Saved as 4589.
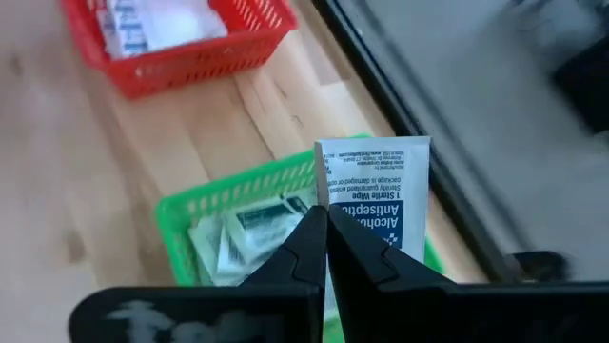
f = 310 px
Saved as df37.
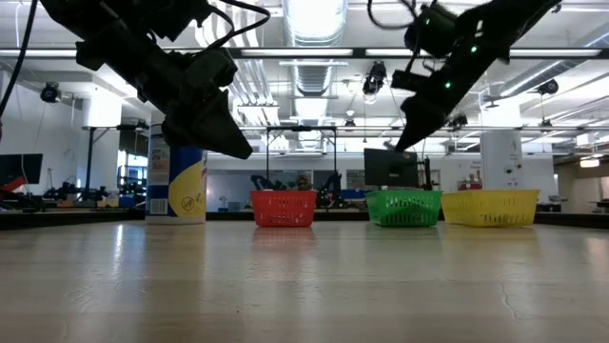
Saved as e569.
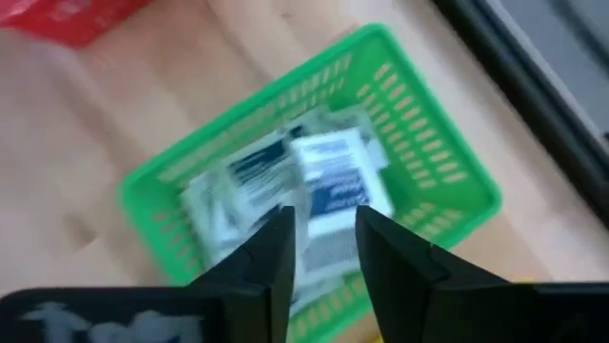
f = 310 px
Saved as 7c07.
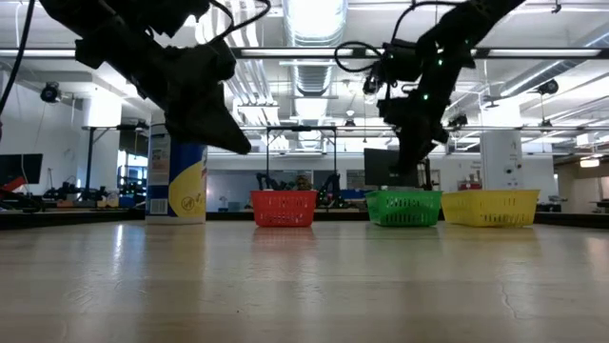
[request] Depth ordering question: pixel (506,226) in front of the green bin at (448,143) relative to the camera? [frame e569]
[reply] Nope
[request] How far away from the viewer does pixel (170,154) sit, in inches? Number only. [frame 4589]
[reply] 9.2
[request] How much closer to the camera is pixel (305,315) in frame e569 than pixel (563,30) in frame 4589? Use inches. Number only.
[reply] 25.8
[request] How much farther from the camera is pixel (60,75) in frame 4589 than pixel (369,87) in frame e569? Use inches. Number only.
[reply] 1.8
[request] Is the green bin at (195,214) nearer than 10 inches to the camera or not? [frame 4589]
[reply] Yep
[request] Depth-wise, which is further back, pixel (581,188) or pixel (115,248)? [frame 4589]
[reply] pixel (581,188)
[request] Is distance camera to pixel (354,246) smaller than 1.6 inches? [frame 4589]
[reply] Nope
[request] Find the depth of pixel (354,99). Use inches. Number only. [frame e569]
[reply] 7.9
